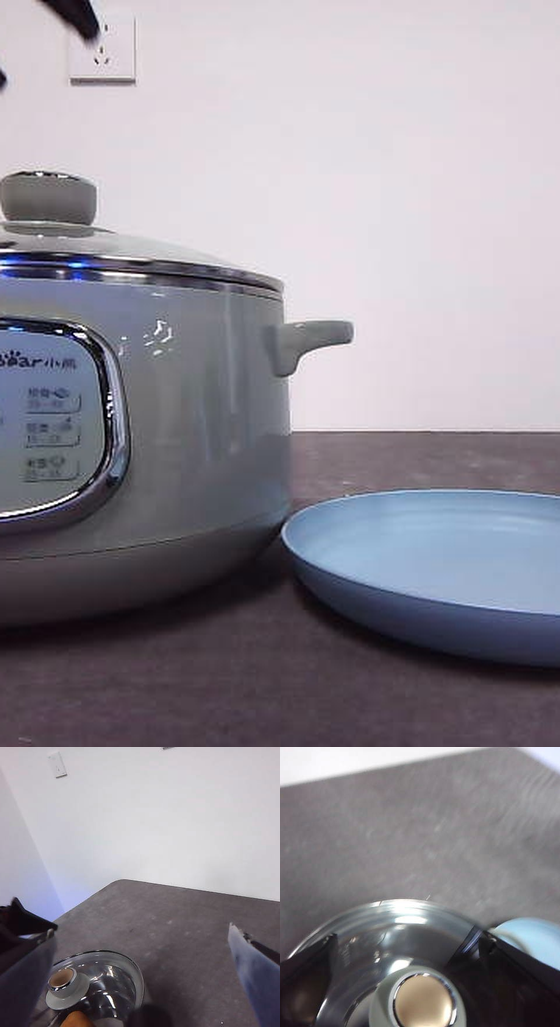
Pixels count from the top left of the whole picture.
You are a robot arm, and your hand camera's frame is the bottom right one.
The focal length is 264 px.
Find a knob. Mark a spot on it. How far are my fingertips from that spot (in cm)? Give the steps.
Where the fingertips would meet: at (409, 940), depth: about 13.3 cm
Knob: at (422, 1003), depth: about 17.0 cm
Forward = object depth - fingertip depth = 17.0 - 13.3 = 3.7 cm
Right of the fingertips: about 0.9 cm
Down from the fingertips: about 4.8 cm
Straight-line distance = sqrt(forward^2 + right^2 + down^2) = sqrt(3.7^2 + 0.9^2 + 4.8^2) = 6.1 cm
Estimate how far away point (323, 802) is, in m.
0.596
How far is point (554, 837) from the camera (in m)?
0.619
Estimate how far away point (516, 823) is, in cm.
63.4
